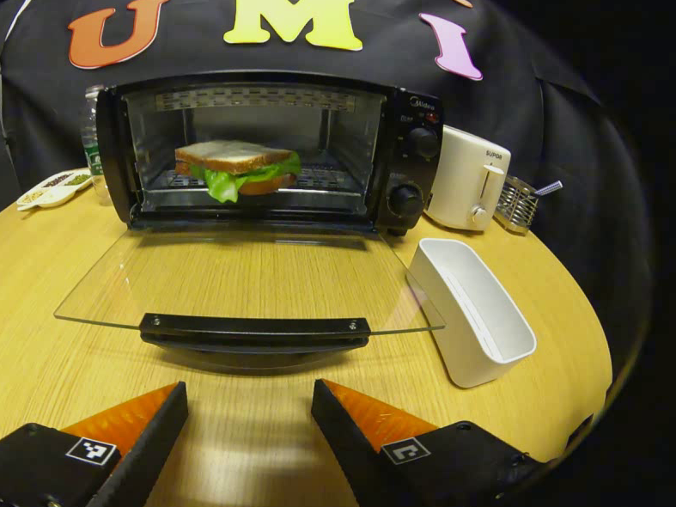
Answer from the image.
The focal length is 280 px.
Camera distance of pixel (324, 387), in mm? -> 130mm
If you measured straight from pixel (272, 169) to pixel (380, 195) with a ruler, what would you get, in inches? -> 4.3in
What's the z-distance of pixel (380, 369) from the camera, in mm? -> 174mm
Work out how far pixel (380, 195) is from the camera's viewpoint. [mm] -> 273mm
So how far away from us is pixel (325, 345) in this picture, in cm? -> 15.5cm
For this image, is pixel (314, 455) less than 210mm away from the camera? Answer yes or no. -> yes
